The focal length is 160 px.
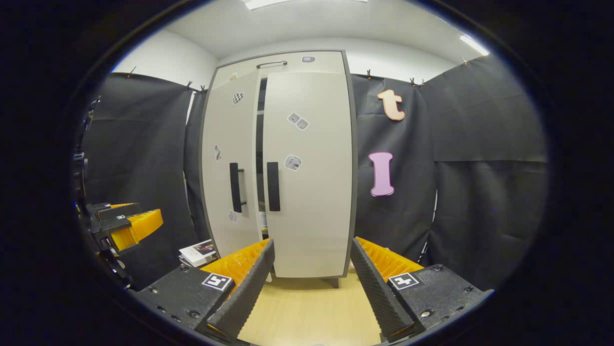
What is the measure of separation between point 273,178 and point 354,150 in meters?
0.25

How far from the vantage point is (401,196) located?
952 millimetres

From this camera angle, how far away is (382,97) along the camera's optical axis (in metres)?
0.93

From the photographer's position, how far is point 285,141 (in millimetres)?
442

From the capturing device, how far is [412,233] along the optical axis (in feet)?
3.10

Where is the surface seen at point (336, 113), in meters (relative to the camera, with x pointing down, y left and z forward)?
(-0.199, -0.086, 0.430)

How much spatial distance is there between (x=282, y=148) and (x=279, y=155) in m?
0.02

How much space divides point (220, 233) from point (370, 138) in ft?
3.35

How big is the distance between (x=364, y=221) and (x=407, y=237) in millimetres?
422

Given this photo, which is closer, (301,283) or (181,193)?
(301,283)

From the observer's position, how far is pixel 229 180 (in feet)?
1.41

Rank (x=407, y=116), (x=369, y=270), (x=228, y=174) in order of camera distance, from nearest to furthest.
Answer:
(x=369, y=270)
(x=228, y=174)
(x=407, y=116)

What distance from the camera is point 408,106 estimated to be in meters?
0.90

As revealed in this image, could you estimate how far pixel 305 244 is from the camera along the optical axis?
1.519 ft

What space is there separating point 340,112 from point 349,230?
40.8 cm

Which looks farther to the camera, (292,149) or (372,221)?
(372,221)

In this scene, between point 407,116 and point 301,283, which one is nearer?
point 301,283

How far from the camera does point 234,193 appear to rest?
0.41 metres

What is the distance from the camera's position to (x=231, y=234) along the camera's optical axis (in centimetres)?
45.2

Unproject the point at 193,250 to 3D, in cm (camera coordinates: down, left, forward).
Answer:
(42.9, 57.5, 55.3)

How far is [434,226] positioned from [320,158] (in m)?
1.17

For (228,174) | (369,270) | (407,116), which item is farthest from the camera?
(407,116)

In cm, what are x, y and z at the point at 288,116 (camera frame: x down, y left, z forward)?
(-18.7, 5.5, 43.7)
